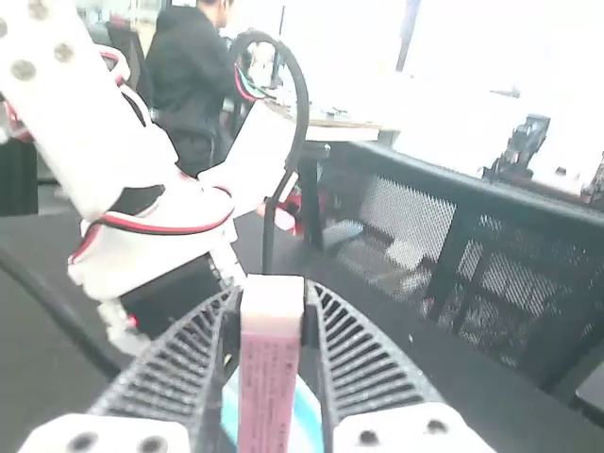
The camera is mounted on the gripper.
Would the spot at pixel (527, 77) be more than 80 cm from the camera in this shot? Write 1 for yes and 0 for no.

1

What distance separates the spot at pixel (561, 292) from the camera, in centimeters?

Around 45.5 cm

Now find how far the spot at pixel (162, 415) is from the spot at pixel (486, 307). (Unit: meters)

Around 0.503 m

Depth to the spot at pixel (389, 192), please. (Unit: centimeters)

Around 54.5 cm

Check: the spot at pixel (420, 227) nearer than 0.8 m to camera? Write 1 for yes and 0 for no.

1

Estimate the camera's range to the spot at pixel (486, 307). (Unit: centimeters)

Around 50.9 cm

